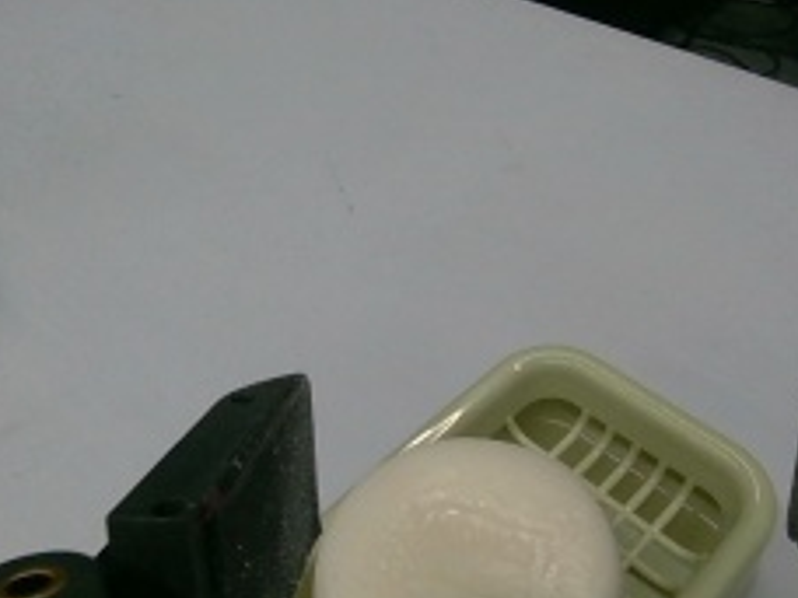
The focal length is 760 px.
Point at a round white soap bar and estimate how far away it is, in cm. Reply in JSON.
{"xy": [470, 568], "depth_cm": 15.4}
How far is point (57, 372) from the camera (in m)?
0.26
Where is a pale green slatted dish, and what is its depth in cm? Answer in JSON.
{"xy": [680, 487], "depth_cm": 20.5}
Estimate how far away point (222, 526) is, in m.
0.07
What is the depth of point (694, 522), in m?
0.20
